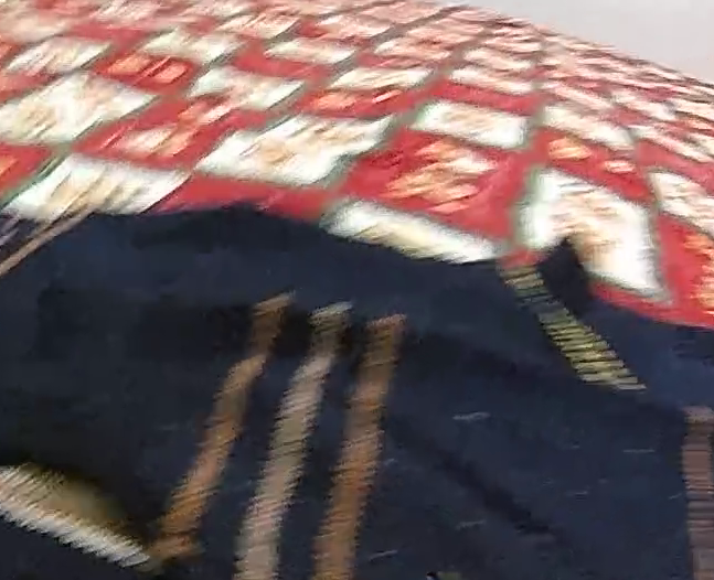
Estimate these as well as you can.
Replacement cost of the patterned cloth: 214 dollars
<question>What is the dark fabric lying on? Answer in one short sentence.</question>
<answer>The dark fabric is lying on a patterned cloth.</answer>
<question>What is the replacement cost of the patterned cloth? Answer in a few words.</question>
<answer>214 dollars</answer>
<question>Compute the depth of the spot near [400, 431] in camera coordinates. Report lengths in cm. A rough figure will do. Reply in plain English.</question>
<answer>About 19 centimetres from the camera.</answer>
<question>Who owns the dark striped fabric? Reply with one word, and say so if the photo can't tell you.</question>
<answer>Unknown</answer>
<question>which is nearer, the spot at pixel [615, 559] or the spot at pixel [11, 235]
Reply in plain English.</question>
<answer>The nearer one is the spot at pixel [615, 559].</answer>
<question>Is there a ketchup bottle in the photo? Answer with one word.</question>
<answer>No</answer>
<question>Please report the distance between the lens and the spot at pixel [78, 255]. Report lengths in cm. A rough figure will do. Reply in plain English.</question>
<answer>Roughly 24 centimetres.</answer>
<question>Less than 500 centimetres between the lens and the spot at pixel [654, 53]?</question>
<answer>Yes.</answer>
